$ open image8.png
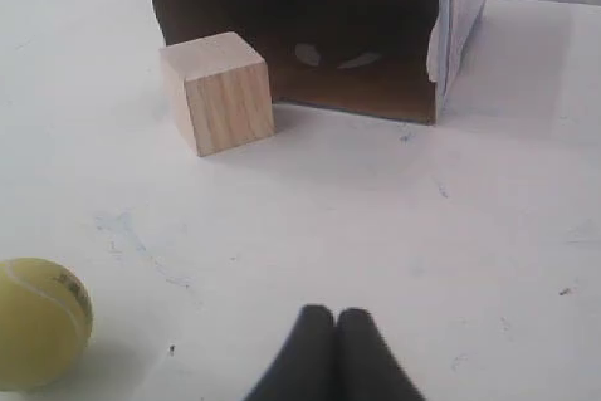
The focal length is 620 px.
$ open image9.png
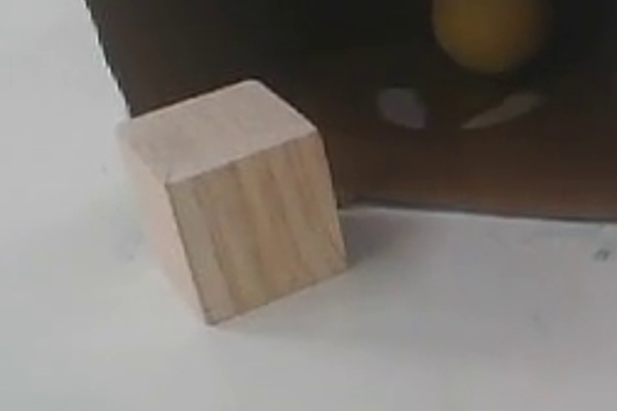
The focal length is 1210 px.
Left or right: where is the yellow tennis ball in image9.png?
right
